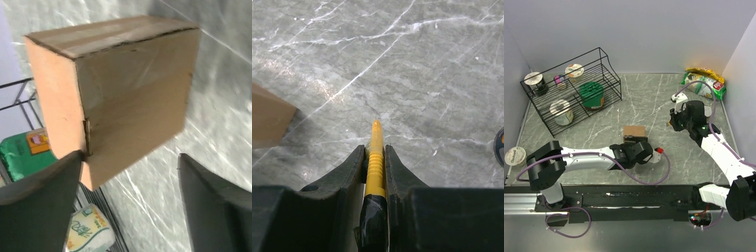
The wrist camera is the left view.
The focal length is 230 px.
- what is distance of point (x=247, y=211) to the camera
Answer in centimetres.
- 5.2 centimetres.
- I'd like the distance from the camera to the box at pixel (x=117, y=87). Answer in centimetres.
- 13.7 centimetres.
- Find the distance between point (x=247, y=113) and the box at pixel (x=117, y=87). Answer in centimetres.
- 10.4 centimetres.
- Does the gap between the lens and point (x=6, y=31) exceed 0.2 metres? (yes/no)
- Yes.
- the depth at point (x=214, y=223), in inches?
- 2.9 inches.
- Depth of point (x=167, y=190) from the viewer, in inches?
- 11.3 inches.
